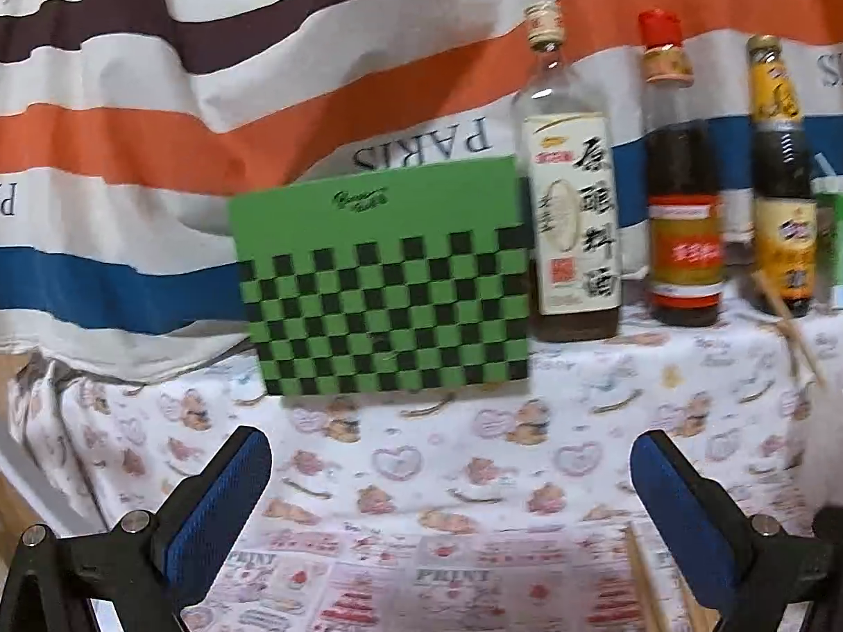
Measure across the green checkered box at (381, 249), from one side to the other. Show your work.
Real size ≈ 13.0 cm
Edges: (372, 174), (398, 389)
Size in pixels = √((398 − 372)² + (389 − 174)²) = 217 px
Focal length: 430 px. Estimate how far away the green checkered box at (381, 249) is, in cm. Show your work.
Depth = focal length × real size / size in pixels = 430 × 13.0 / 217 = 25.8 cm
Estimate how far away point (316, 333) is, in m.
0.25
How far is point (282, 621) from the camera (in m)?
0.22
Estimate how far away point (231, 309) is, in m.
0.33
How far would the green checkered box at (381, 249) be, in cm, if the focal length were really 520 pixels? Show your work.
Depth = focal length × real size / size in pixels = 520 × 13.0 / 217 = 31.2 cm
